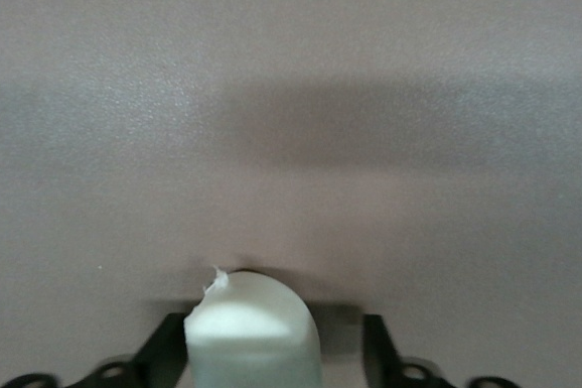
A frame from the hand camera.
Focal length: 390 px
The distance from the fingertips to the bun at (256,355) is 0.042 m.
